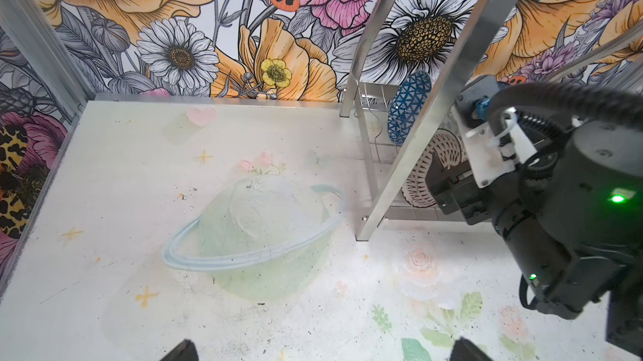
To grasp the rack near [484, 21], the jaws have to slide right.
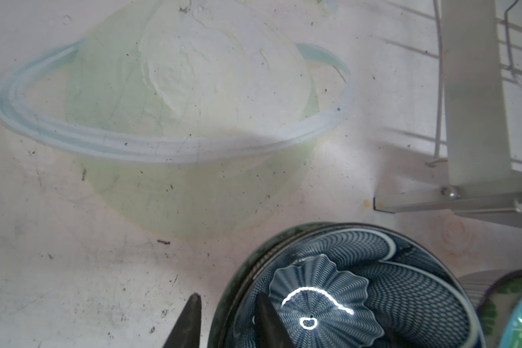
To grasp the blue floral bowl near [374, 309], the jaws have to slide right.
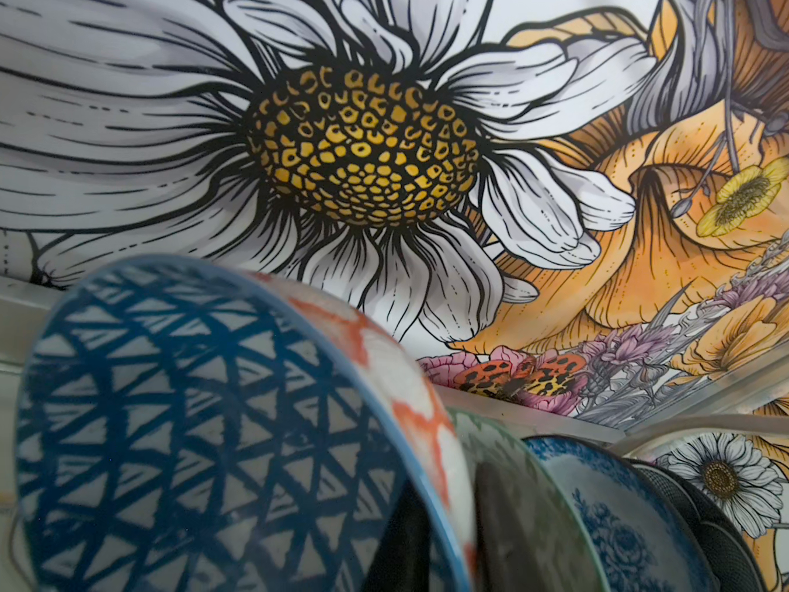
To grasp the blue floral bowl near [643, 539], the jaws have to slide right.
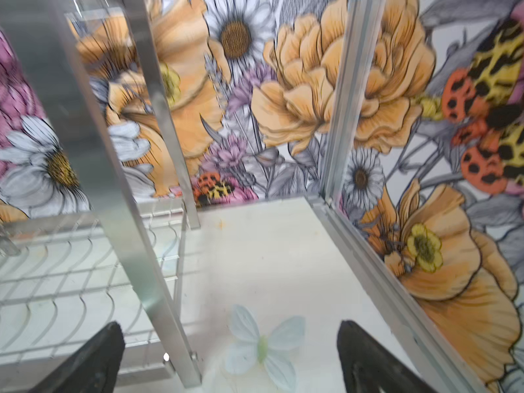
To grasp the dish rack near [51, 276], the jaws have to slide left.
